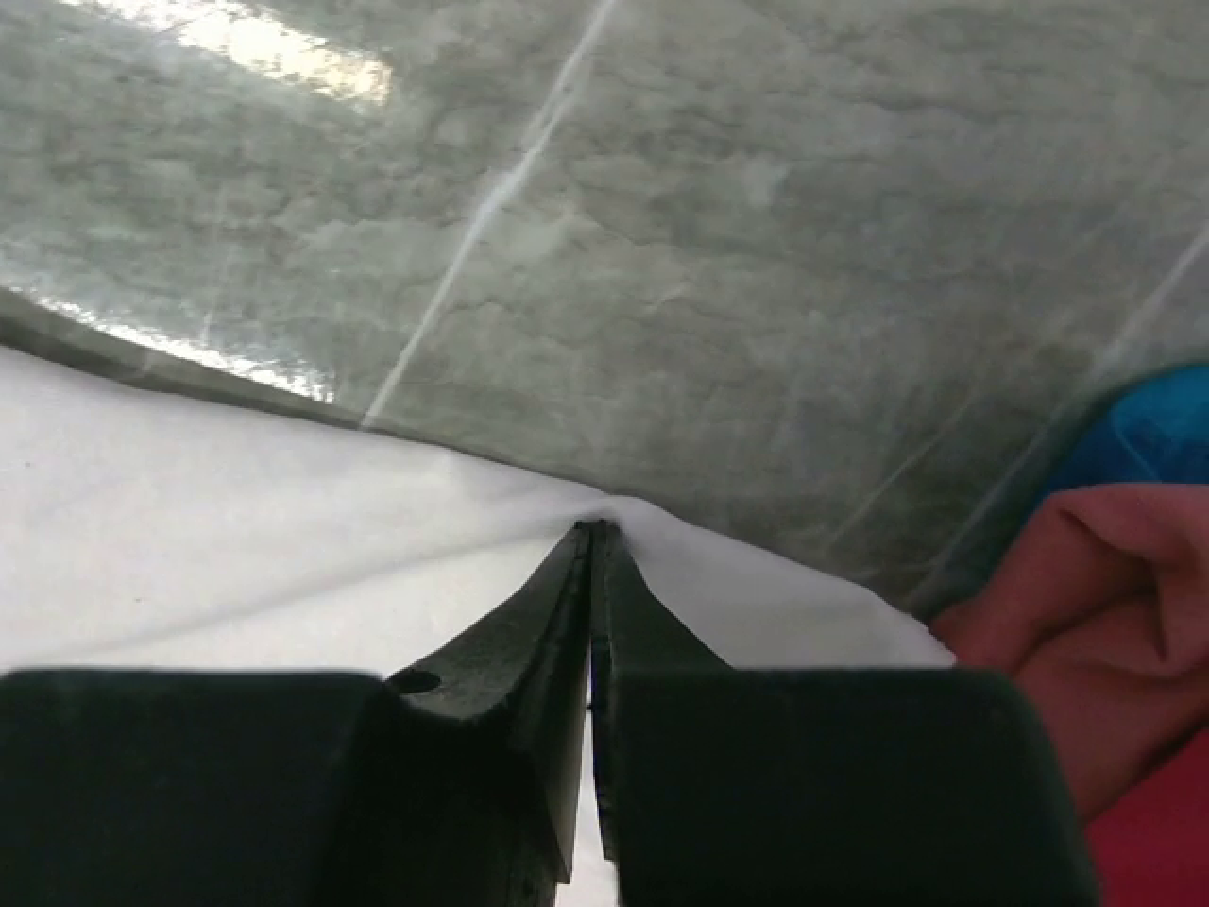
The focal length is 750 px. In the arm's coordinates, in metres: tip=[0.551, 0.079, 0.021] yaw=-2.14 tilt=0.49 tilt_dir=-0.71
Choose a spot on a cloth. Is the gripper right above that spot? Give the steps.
Cloth: pixel (1092, 609)
Going straight down, the gripper lands at: (592, 535)
Gap right in the image ≈ 0.087 m
Gap up in the image ≈ -0.002 m
Image right, in the arm's axes = (cos(yaw), sin(yaw)) = (cos(-2.14), sin(-2.14)) = (-0.539, -0.842)
Image up, in the arm's axes = (-sin(yaw), cos(yaw)) = (0.842, -0.539)
Move = gap right · image right + gap up · image up = 0.087 · (-0.539, -0.842) + (-0.002) · (0.842, -0.539) = (-0.049, -0.072) m
Target = tip + move = (0.551, 0.079) + (-0.049, -0.072) = (0.502, 0.007) m
Length of the move = √((-0.049)² + (-0.072)²) = 0.087 m
Lined up (within 0.02 m)? 0.087 ≥ 0.02, so no
